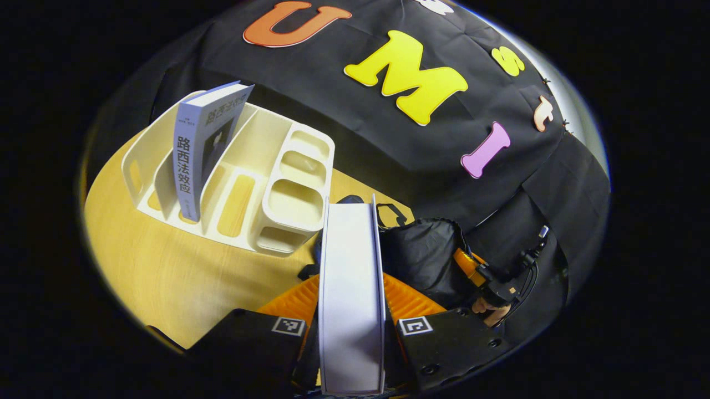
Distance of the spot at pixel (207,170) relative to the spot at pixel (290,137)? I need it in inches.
Approximately 6.7 inches.
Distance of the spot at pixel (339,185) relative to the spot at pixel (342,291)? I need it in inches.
Approximately 20.3 inches.
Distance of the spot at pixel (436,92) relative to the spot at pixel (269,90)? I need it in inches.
Approximately 20.8 inches.
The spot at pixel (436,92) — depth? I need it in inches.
Approximately 16.7 inches.
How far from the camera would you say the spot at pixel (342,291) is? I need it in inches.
Approximately 3.8 inches.
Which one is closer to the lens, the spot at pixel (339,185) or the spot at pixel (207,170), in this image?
The spot at pixel (207,170).
